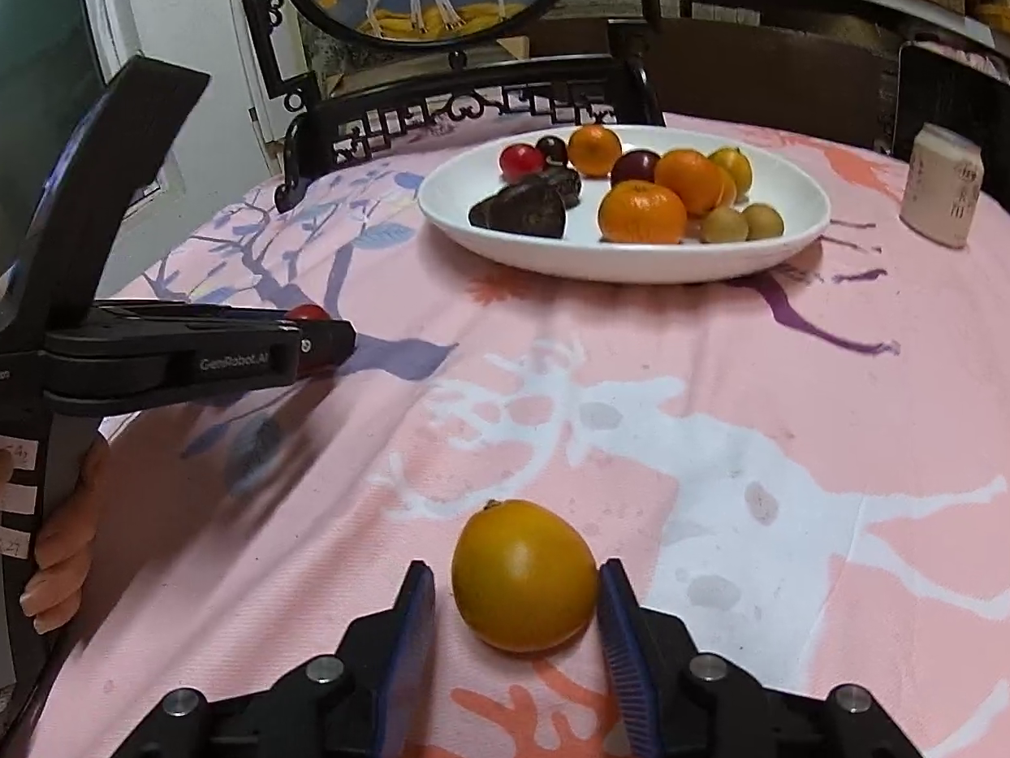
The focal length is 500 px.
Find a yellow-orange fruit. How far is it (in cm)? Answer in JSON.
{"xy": [523, 576], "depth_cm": 11.1}
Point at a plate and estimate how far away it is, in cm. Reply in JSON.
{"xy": [793, 243], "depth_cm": 19.4}
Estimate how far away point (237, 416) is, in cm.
20.6
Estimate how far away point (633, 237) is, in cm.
22.5
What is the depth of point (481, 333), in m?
0.220
